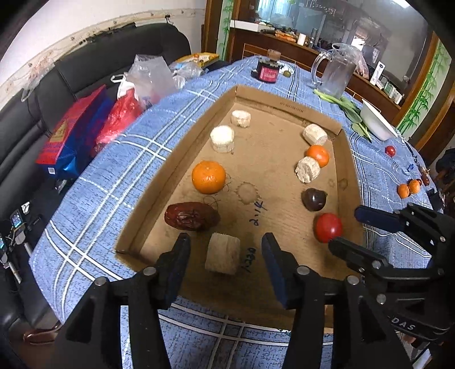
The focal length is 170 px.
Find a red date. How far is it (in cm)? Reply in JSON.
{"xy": [189, 216], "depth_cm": 14.0}
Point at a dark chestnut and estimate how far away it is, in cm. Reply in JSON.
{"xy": [313, 199], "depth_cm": 17.1}
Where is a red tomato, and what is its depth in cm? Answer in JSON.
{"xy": [328, 226], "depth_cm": 15.0}
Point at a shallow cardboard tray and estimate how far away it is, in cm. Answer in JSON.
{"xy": [283, 104], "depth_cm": 26.0}
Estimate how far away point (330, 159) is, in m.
0.242
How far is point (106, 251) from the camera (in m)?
0.126
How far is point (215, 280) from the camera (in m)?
0.135
